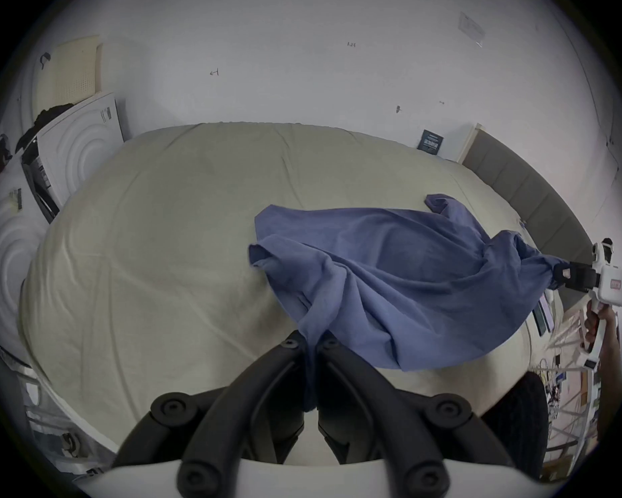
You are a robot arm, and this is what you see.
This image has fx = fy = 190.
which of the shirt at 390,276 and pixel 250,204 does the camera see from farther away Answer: Pixel 250,204, it's more distant.
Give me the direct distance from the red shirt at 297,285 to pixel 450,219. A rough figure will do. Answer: No red shirt in view, so I can't say.
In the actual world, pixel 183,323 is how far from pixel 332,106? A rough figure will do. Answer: My estimate is 105 centimeters.
